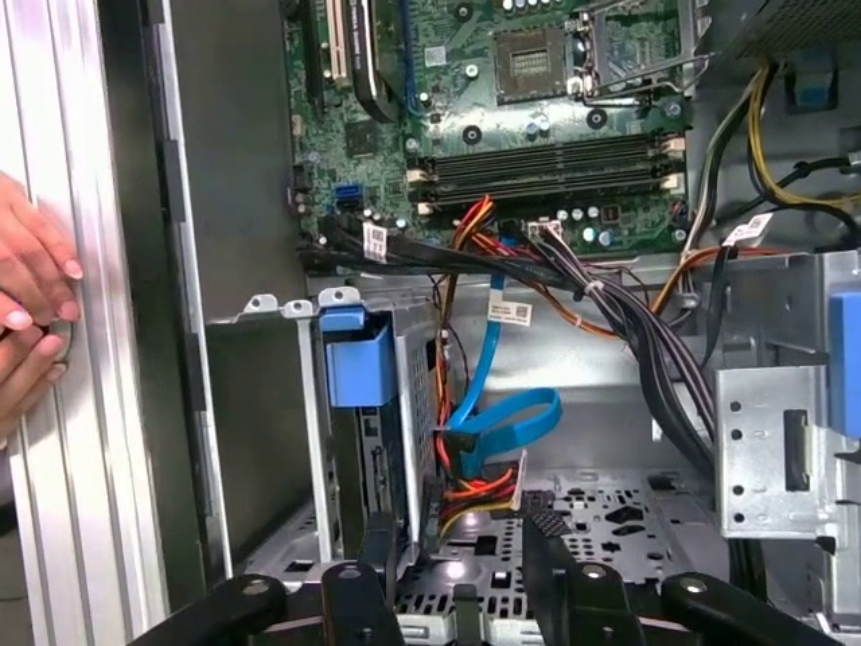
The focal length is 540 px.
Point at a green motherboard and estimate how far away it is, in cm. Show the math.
Position in the image: (489, 111)
Edge pixels: (292, 127), (688, 127)
Apparent size = 688 - 292 = 396 px
Real size ~ 24.4 cm
Distance from the camera = focal length * real size / apparent size = 540 * 24.4 / 396 = 33.3 cm
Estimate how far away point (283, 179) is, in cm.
33.6
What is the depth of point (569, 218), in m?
0.322
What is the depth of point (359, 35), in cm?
27.2
